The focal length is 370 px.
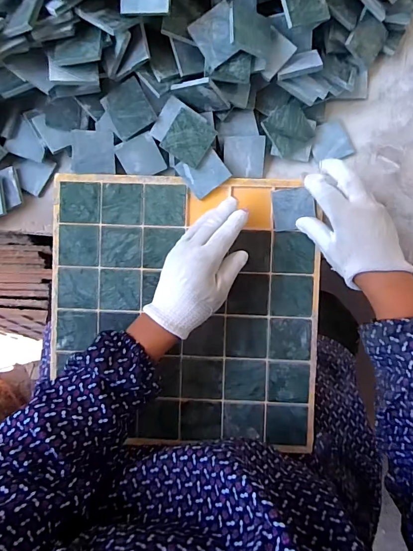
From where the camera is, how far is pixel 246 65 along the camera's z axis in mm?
398

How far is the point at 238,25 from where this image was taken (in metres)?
0.376

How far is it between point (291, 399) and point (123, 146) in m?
0.369

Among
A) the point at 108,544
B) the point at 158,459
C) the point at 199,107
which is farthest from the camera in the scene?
the point at 199,107

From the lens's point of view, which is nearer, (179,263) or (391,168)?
(179,263)

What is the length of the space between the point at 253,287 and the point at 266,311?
33mm

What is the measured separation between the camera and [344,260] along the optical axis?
36.6 cm

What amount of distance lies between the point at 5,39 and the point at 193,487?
468mm

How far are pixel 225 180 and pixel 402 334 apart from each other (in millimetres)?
251

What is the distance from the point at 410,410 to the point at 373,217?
0.618 ft

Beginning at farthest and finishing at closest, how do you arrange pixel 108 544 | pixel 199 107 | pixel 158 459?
pixel 199 107 > pixel 158 459 > pixel 108 544

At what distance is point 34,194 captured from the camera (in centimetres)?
46.1

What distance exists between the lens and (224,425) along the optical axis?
0.449m

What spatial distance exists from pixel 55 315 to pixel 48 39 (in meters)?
0.303

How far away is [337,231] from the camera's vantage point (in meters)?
0.371

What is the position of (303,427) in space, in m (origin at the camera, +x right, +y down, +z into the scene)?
(0.118, 0.184, 0.444)

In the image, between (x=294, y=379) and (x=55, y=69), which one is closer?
(x=55, y=69)

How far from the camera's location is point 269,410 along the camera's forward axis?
451mm

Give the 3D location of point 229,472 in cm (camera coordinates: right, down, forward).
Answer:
(1.9, 16.2, 30.1)

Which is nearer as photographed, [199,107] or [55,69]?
[55,69]

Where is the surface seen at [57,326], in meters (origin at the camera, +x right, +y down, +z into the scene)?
(-0.186, 0.063, 0.457)

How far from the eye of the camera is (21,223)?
47.0 centimetres

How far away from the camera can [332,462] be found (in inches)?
18.06
